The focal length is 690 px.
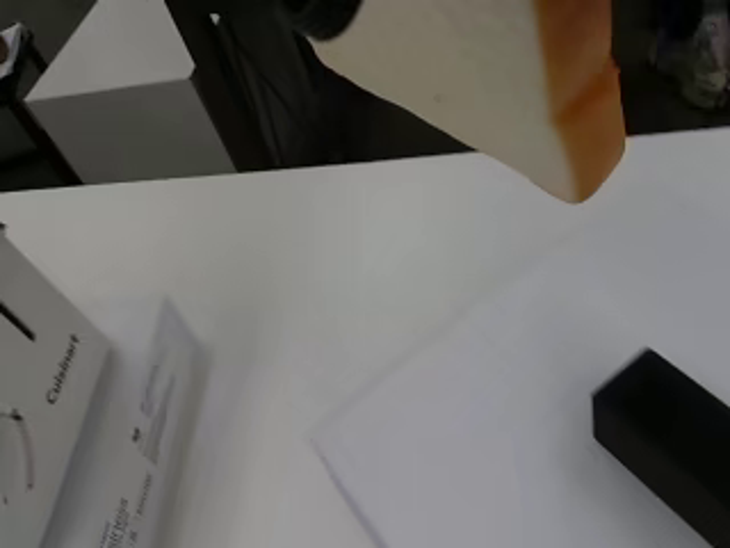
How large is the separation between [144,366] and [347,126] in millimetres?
1531

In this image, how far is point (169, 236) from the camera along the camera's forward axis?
0.59 metres

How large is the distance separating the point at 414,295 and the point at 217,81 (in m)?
1.02

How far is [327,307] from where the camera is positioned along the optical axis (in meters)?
0.50

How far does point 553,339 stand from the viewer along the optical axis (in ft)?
1.01

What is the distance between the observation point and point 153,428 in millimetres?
436

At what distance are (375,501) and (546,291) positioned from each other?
124 millimetres

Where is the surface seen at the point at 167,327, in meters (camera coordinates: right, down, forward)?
(-0.136, 0.036, 0.471)

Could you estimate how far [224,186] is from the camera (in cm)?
61.8

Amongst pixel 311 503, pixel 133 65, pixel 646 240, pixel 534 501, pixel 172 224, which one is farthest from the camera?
pixel 133 65

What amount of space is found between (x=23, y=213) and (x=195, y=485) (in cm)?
37.4

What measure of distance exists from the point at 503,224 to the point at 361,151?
1.35 meters

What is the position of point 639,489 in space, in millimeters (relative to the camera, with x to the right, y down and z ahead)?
(99, 79, 256)

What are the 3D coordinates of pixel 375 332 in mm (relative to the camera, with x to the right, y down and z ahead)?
(5, 40, 475)

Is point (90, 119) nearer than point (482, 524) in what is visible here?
No

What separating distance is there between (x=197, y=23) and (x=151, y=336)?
94.0cm

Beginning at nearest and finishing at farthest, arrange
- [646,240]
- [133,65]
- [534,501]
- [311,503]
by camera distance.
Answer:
1. [534,501]
2. [646,240]
3. [311,503]
4. [133,65]

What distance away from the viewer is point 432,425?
11.65 inches

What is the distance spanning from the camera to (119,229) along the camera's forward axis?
617 mm

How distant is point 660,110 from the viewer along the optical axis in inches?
66.03

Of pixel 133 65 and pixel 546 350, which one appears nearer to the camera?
pixel 546 350

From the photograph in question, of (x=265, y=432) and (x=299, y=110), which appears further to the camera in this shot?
(x=299, y=110)

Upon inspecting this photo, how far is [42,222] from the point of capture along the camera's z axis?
0.65 m
